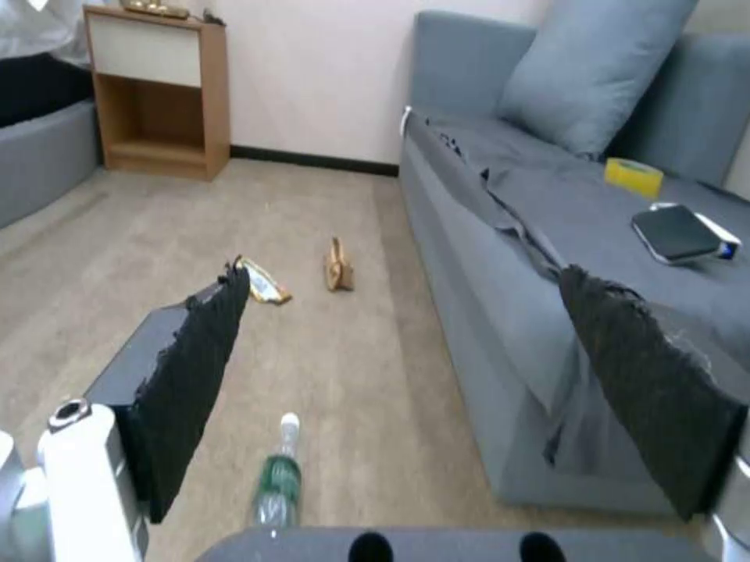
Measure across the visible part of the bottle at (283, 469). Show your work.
Real size ≈ 5.5 cm
Opposite edges: (262, 468), (301, 471)
Size in the image = √((301 - 262)² + (471 - 468)²) = 39 px
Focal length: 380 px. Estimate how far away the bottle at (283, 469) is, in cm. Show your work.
Distance from the camera = focal length × real size / size in the image = 380 × 5.5 / 39 = 53.6 cm
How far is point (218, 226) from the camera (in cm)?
124.9
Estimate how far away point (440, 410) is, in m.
0.759
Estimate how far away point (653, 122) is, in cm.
112.2
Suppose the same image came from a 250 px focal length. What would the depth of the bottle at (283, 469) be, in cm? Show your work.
Distance from the camera = focal length × real size / size in the image = 250 × 5.5 / 39 = 35.3 cm
